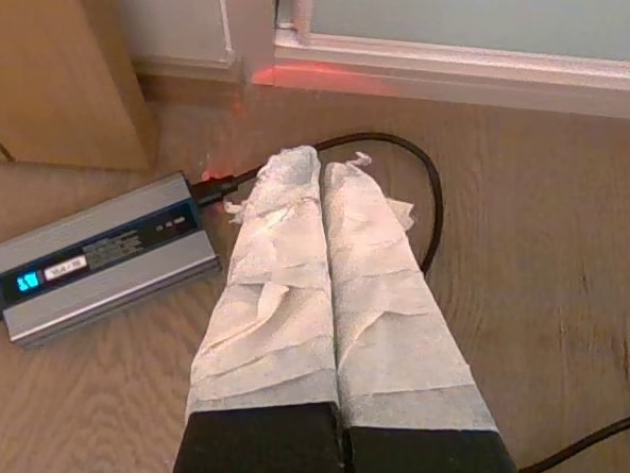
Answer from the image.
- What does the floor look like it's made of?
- Wood or wood-look flooring
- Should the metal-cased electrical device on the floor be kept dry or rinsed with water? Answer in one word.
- Dry
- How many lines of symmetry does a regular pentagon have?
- A regular pentagon has five lines of symmetry.
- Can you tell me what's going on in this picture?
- A gripper with tape-wrapped fingers is held above a brown floor, next to a silver and black electrical device with a black cable plugged into it.
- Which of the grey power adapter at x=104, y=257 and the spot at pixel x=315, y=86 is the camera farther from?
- the spot at pixel x=315, y=86
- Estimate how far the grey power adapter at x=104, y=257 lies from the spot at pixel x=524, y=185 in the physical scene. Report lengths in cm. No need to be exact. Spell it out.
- forty-seven centimetres
